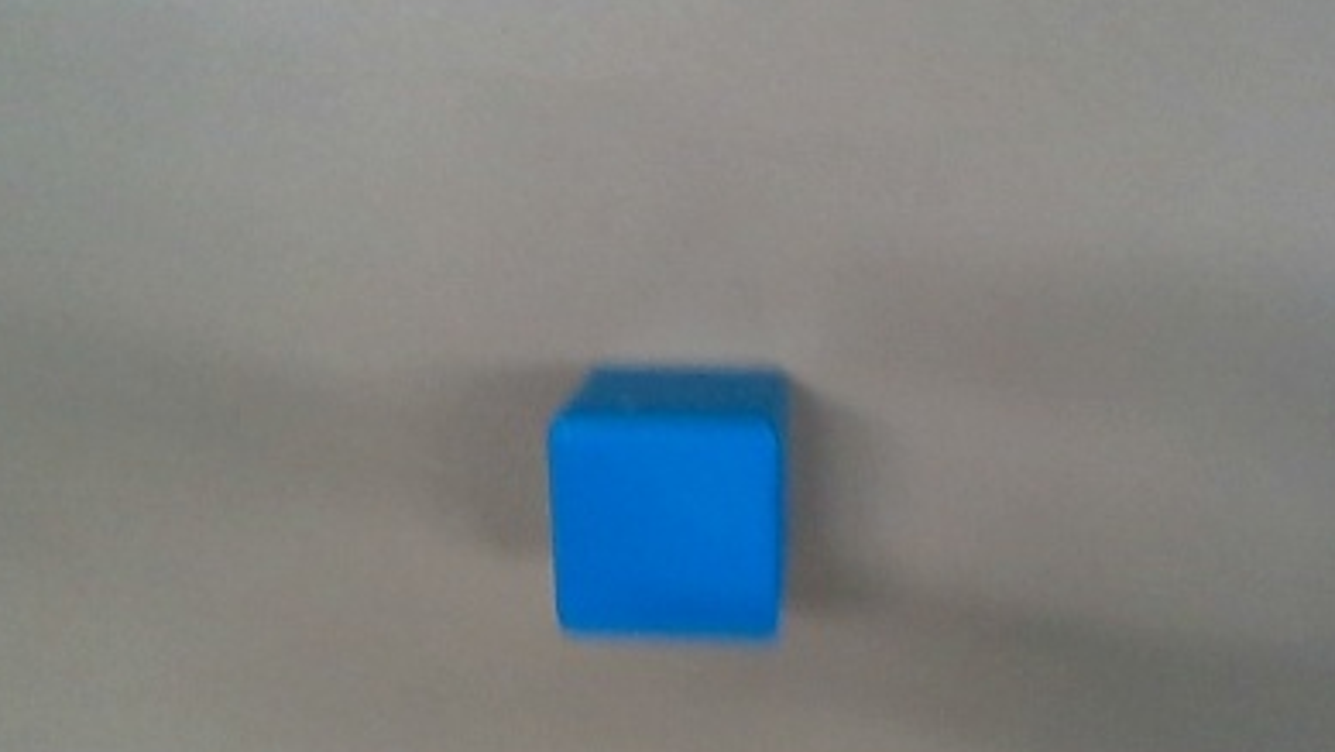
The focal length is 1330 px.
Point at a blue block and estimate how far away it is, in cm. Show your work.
Location: (670, 503)
Edge pixels: (552, 499), (789, 506)
Span in pixels = sqrt((789 - 552)^2 + (506 - 499)^2) = 237 px
True span: about 4.9 cm
Distance from the camera = focal length * true span / span in pixels = 1330 * 4.9 / 237 = 27.5 cm
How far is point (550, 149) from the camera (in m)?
0.32
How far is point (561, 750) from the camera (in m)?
0.36
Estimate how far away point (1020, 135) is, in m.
0.31
